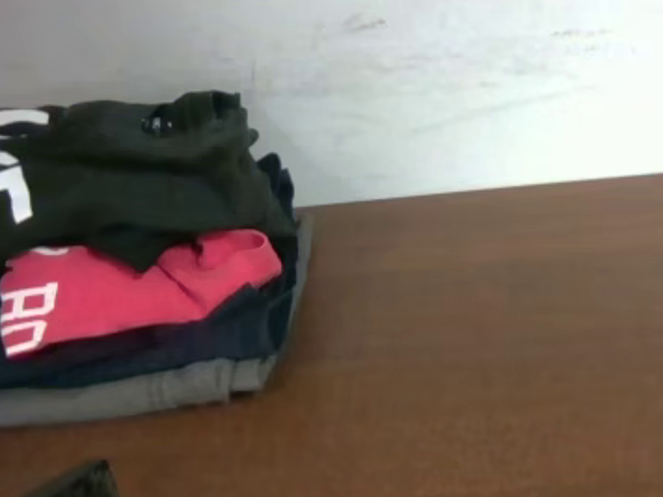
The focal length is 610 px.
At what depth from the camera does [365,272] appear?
1.629ft

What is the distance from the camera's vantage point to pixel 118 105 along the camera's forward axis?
506mm

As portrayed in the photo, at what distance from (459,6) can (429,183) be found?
169 mm

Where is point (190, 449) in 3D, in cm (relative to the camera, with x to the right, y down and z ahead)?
(-7.8, 11.5, 35.2)

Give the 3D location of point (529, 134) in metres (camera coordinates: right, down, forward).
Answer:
(0.195, -0.111, 0.576)

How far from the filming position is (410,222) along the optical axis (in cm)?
56.5

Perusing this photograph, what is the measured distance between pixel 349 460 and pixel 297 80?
37.8 cm

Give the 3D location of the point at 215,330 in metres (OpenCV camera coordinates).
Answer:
(-0.070, 0.051, 0.384)

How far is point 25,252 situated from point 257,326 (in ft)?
0.48

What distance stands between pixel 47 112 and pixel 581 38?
456 mm

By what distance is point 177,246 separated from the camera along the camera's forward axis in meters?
0.40

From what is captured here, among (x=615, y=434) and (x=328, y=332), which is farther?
(x=328, y=332)

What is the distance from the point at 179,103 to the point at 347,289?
8.16 inches

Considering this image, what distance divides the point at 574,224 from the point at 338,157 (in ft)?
0.79

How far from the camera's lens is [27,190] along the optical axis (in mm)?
397

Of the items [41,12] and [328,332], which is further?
[41,12]

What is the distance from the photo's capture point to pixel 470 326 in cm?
40.7

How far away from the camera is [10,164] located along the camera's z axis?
0.41 meters

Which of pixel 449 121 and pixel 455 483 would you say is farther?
pixel 449 121

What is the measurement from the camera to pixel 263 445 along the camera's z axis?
1.124ft

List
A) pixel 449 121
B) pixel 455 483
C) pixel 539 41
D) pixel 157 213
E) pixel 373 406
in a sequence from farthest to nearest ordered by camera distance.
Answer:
pixel 449 121 > pixel 539 41 > pixel 157 213 > pixel 373 406 > pixel 455 483

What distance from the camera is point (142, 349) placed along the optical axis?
38.3 centimetres

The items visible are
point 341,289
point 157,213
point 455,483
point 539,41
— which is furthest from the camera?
point 539,41
